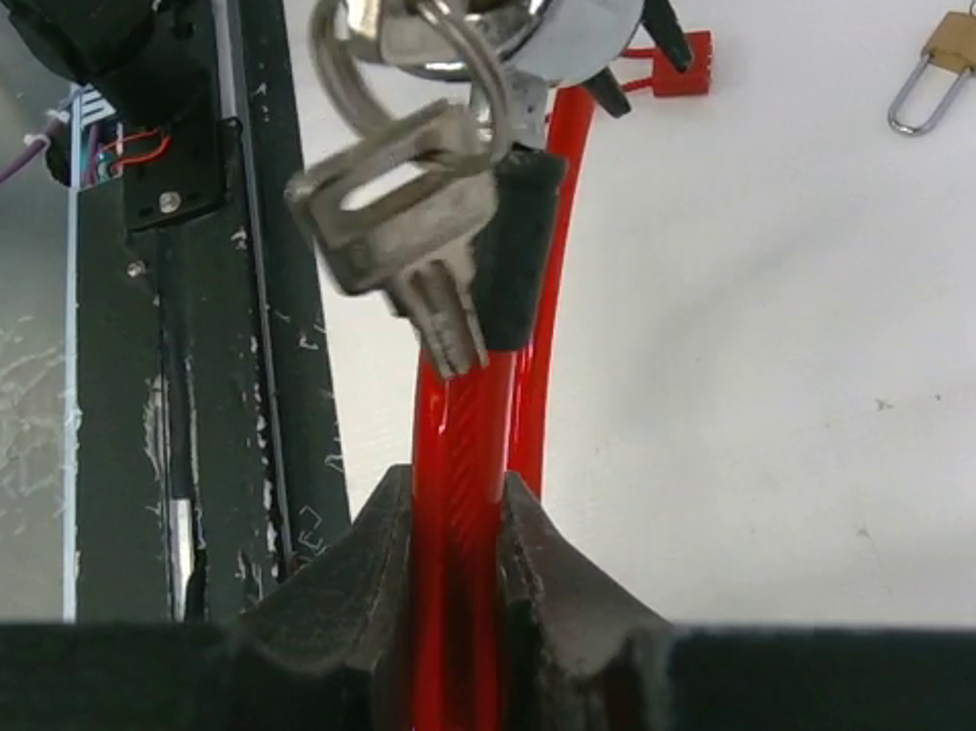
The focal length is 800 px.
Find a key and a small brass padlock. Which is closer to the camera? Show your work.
Key: pixel (403, 244), depth ≈ 8.7 cm
Small brass padlock: pixel (966, 39), depth ≈ 41.1 cm
Comparison: 8.7 < 41.1
Closer: key
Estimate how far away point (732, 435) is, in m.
0.384
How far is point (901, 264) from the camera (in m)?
0.391
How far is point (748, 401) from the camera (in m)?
0.387
